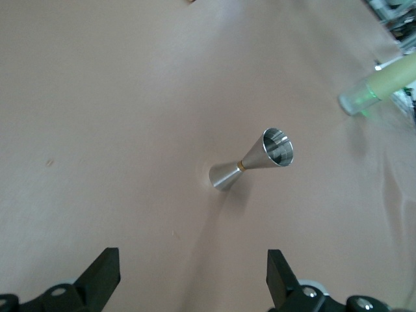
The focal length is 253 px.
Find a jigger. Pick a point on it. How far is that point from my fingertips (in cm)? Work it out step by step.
Where the fingertips would meet: at (194, 253), depth ≈ 16.4 cm
Jigger: at (249, 166), depth ≈ 31.1 cm
Ahead = object depth - fingertip depth = 31.1 - 16.4 = 14.7 cm
Right of the fingertips ≈ 5.9 cm
Down from the fingertips ≈ -5.3 cm
Straight-line distance = √(ahead² + right² + down²) = √(14.7² + 5.9² + (-5.3)²) = 16.7 cm
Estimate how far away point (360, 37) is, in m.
1.083
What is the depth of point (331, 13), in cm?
99.0
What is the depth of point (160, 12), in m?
0.436
